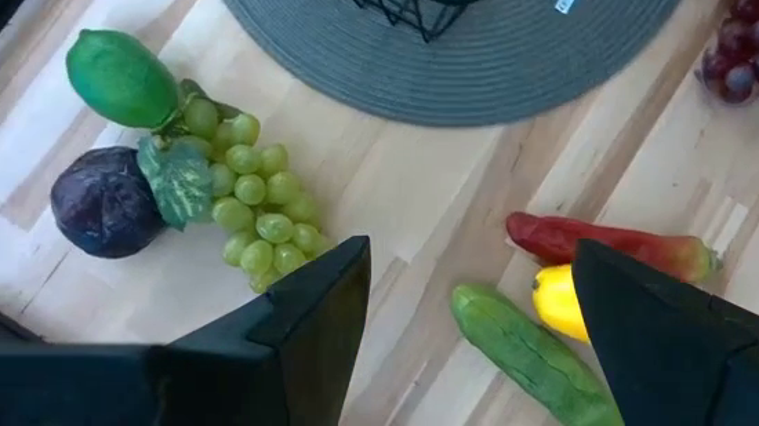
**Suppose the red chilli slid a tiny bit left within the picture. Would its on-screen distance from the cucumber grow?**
No.

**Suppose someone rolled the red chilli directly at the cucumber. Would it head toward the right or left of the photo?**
Left.

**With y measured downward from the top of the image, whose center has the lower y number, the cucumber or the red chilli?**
The red chilli.

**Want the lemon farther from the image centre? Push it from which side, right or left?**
Left.

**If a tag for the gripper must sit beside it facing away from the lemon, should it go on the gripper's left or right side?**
Left.

